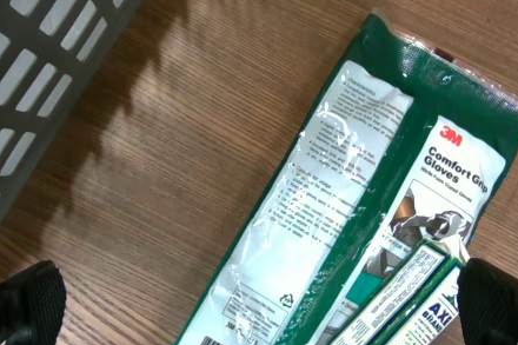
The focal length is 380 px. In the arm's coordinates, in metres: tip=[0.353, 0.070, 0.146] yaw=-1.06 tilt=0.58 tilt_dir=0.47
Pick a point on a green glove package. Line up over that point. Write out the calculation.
Green glove package: at (392, 171)
Spot straight below the gripper: (255, 229)
Offset right in the picture ≈ 0.085 m
Offset up in the picture ≈ 0.037 m
Picture right, in the arm's axes = (cos(yaw), sin(yaw)) = (cos(-1.06), sin(-1.06)) = (0.489, -0.872)
Picture up, in the arm's axes = (-sin(yaw), cos(yaw)) = (0.872, 0.489)
Move = offset right × picture right + offset up × picture up = 0.085 × (0.489, -0.872) + 0.037 × (0.872, 0.489) = (0.074, -0.056) m
Target = tip + move = (0.353, 0.070) + (0.074, -0.056) = (0.427, 0.014) m
Length of the move = √(0.074² + (-0.056)²) = 0.093 m
Lined up before moving (within 0.02 m)? 0.093 ≥ 0.02, so no
